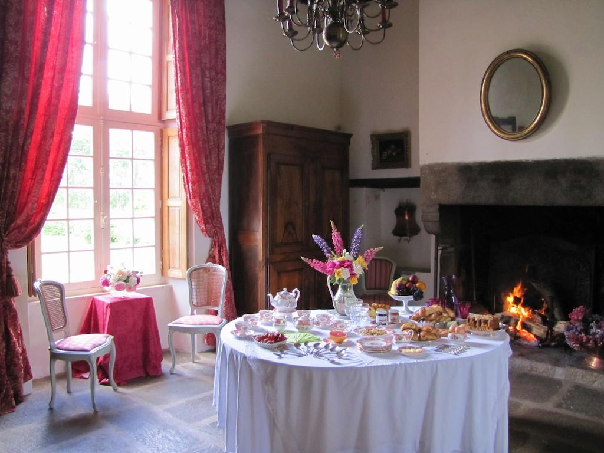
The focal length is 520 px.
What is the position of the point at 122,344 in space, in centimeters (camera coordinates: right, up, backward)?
(-144, -95, -416)

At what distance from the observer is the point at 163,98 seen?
497 centimetres

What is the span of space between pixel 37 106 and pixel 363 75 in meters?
3.67

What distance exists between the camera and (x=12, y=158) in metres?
3.69

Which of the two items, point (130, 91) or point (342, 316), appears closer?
point (342, 316)

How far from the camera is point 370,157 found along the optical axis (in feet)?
19.9

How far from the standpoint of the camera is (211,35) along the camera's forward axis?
488cm

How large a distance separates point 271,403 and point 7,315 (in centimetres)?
233

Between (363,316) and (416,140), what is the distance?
10.2 ft

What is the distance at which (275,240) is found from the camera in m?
5.02

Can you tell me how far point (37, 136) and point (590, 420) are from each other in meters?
4.37

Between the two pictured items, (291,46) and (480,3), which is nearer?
(480,3)

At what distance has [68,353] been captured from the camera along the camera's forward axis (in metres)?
3.56

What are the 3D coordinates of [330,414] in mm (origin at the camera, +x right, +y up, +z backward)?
(131, -860, -2359)

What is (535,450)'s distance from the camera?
9.76 feet

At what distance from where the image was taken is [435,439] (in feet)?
8.02

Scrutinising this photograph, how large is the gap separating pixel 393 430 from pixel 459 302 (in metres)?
1.15

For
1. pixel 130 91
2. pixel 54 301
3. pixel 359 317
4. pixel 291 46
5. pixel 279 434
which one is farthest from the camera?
pixel 291 46

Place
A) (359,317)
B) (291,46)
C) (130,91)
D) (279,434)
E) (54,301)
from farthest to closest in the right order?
(291,46), (130,91), (54,301), (359,317), (279,434)

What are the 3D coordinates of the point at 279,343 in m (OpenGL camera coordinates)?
(-0.12, -0.60, -2.66)

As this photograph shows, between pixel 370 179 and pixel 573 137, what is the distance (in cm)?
237

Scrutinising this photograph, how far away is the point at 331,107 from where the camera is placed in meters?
6.31

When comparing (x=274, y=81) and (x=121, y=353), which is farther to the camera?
(x=274, y=81)
